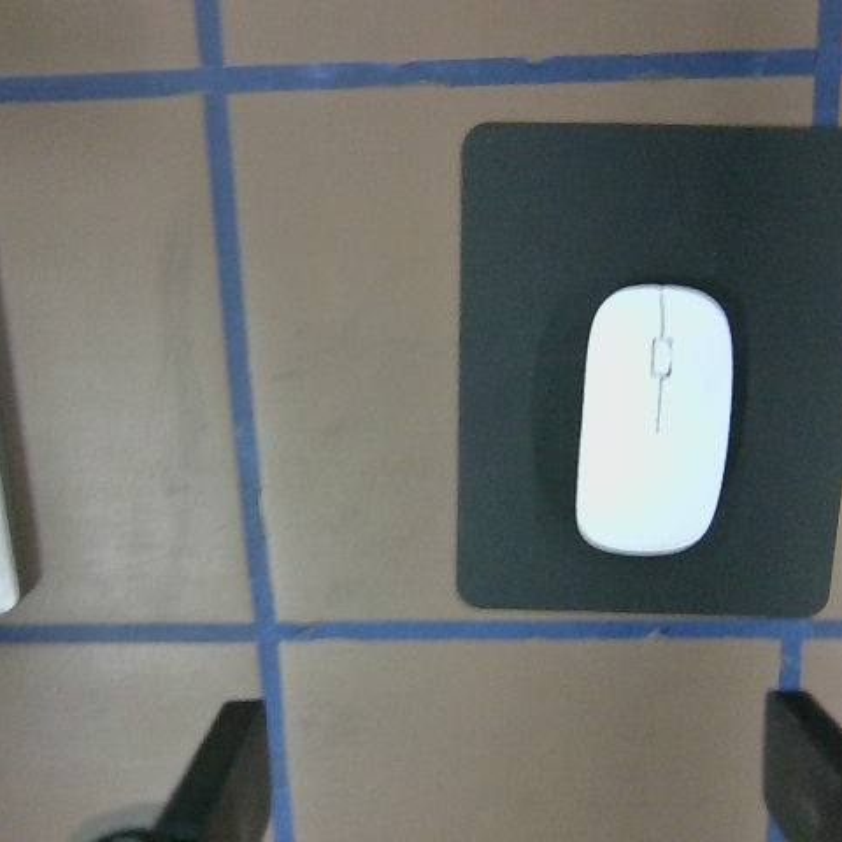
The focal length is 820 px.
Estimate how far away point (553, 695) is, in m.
0.378
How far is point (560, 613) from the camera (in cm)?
36.8
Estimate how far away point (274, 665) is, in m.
0.378
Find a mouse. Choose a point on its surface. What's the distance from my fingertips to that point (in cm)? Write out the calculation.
Where the fingertips would meet: pixel (510, 714), depth: about 16.0 cm
Mouse: pixel (655, 420), depth: about 32.5 cm
Ahead = object depth - fingertip depth = 32.5 - 16.0 = 16.5 cm
Right of the fingertips: about 6.9 cm
Down from the fingertips: about -5.8 cm
Distance = sqrt(ahead^2 + right^2 + down^2) = sqrt(16.5^2 + 6.9^2 + (-5.8)^2) = 18.8 cm
